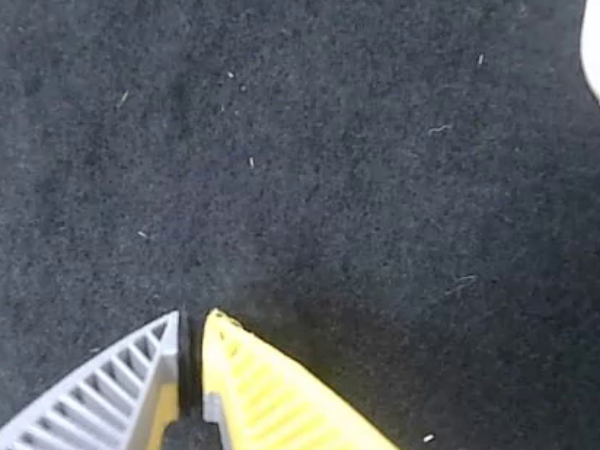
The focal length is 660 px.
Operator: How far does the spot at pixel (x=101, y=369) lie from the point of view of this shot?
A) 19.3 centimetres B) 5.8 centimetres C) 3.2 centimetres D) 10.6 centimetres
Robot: D)
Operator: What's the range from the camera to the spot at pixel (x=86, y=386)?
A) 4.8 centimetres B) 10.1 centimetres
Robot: B)
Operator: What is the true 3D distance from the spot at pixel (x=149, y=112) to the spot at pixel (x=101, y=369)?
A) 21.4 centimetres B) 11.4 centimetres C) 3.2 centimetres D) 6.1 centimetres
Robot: D)
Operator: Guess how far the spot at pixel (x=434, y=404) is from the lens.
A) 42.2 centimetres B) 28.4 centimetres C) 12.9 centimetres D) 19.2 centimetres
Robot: C)
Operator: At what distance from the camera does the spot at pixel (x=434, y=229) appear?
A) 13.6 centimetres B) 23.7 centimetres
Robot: A)
